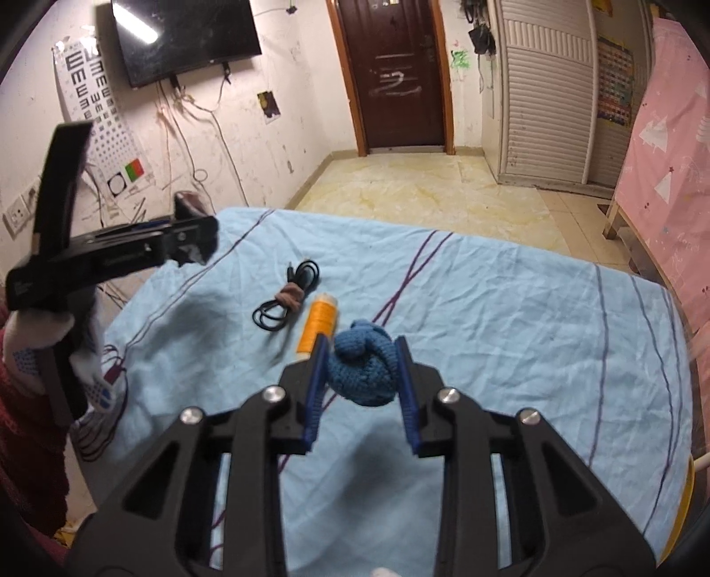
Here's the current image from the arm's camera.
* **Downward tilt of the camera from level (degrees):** 47
